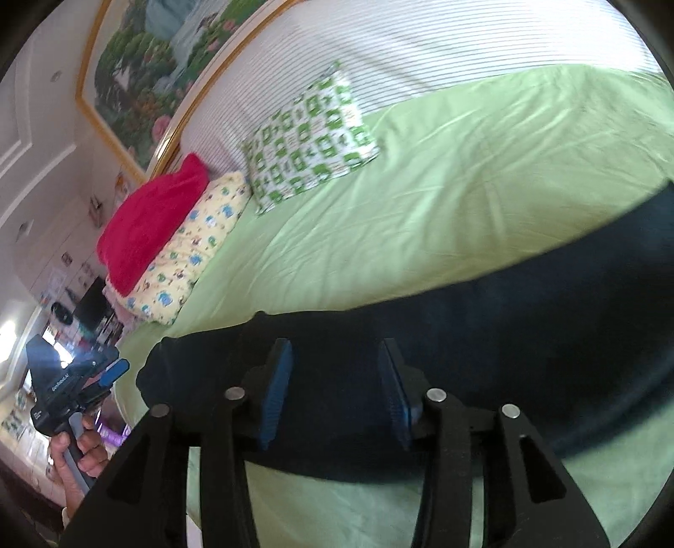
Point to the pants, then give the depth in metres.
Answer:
(505, 337), 0.132 metres

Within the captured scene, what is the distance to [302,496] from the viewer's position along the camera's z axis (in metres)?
0.140

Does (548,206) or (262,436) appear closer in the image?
(262,436)

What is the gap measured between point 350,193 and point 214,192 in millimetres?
451

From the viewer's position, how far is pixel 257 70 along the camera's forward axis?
43.3cm

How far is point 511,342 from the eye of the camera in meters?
0.128

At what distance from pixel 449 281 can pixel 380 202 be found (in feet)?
0.609

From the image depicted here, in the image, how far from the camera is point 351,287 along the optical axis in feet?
0.874

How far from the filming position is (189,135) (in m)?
0.639

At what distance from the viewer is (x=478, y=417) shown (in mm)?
67

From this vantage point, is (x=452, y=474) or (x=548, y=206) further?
(x=548, y=206)

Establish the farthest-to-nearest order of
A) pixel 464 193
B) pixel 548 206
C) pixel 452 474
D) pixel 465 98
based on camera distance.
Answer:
pixel 465 98
pixel 464 193
pixel 548 206
pixel 452 474

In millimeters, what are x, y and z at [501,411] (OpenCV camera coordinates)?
(56, 45, 65)

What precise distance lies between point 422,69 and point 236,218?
59.9 cm

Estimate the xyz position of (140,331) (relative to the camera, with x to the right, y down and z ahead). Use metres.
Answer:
(-0.543, 0.148, 0.567)

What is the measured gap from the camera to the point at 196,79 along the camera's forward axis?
65.3 cm

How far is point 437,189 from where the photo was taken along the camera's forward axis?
302 mm

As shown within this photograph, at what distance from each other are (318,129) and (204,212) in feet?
1.271
